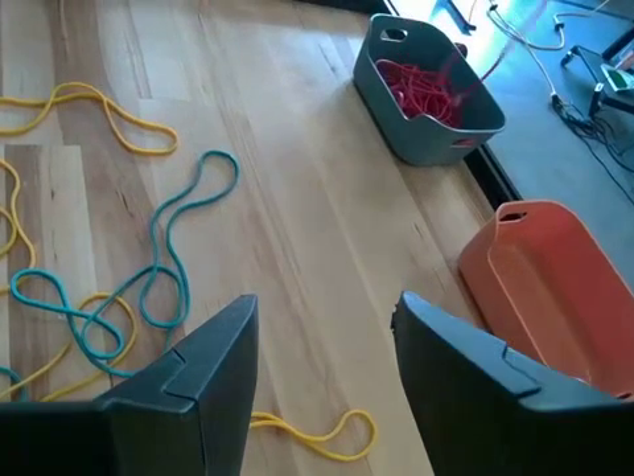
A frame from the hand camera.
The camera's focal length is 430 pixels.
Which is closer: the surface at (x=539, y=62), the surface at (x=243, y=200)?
the surface at (x=243, y=200)
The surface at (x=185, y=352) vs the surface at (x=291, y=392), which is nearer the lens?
the surface at (x=185, y=352)
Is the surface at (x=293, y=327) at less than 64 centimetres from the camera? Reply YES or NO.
YES
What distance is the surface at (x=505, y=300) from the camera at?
roughly 31.9 centimetres
